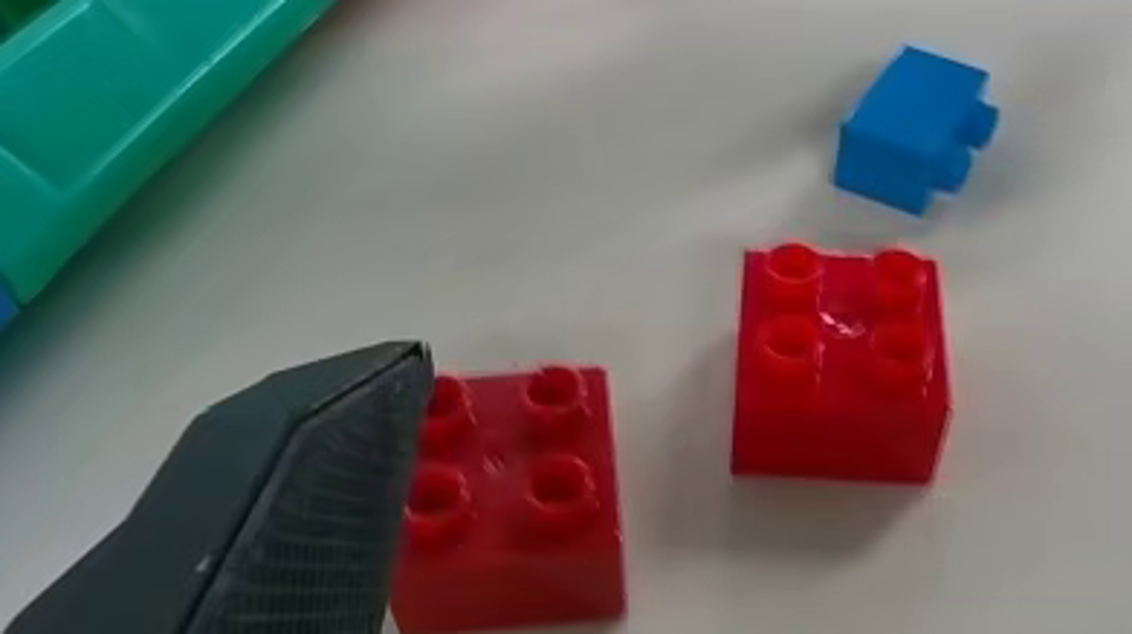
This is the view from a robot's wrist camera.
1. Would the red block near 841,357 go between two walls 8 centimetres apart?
yes
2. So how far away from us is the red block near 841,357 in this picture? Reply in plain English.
Roughly 17.4 centimetres from the viewpoint.
